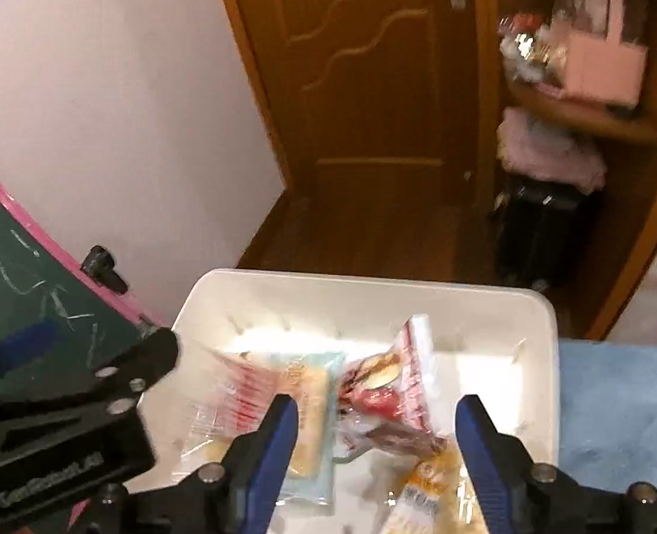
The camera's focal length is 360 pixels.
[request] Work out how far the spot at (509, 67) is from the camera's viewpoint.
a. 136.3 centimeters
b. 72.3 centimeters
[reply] b
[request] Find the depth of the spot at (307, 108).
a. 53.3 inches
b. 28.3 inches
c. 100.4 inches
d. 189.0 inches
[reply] a
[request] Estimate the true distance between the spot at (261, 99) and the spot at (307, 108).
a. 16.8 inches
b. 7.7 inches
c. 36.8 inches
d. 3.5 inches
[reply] b
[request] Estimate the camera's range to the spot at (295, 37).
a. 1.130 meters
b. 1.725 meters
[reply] a
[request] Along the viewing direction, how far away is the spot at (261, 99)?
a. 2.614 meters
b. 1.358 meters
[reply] b
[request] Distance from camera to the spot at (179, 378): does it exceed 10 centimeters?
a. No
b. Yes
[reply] b
